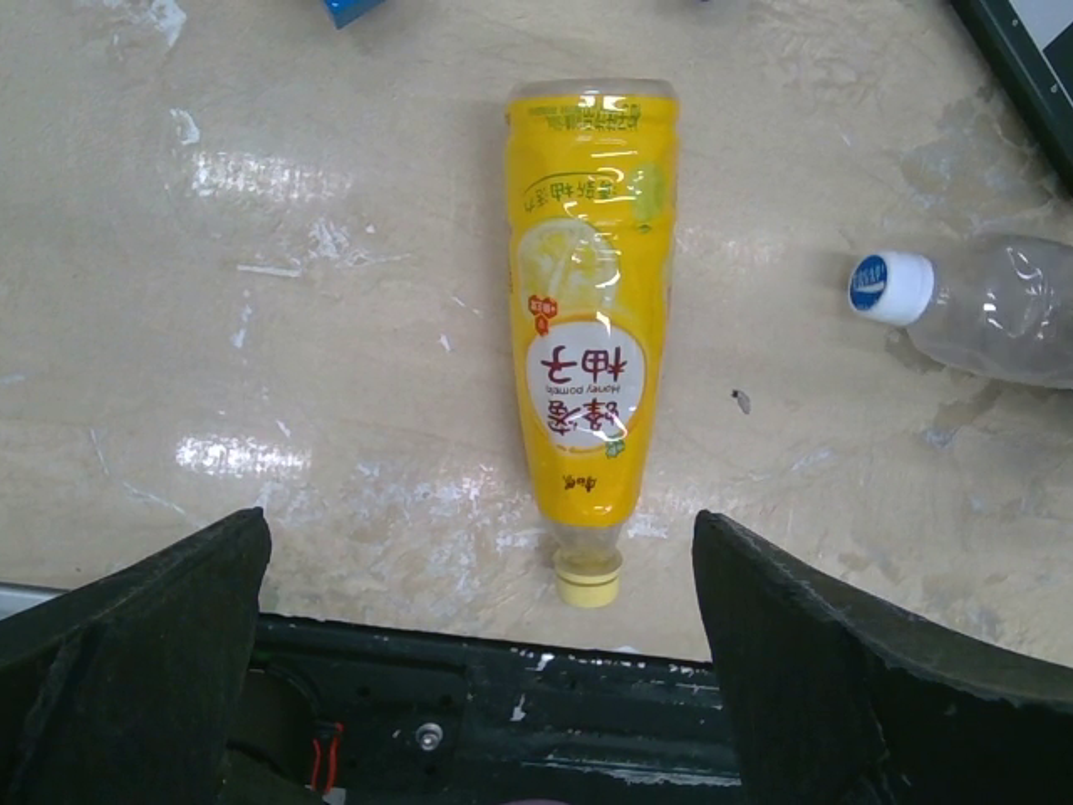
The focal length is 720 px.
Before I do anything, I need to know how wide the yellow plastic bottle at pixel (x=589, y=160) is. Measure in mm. Around 58 mm across.
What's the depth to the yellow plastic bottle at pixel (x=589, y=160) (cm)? The yellow plastic bottle at pixel (x=589, y=160) sits about 25.1 cm away.
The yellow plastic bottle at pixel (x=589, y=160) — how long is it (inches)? I'd guess 8.5 in.
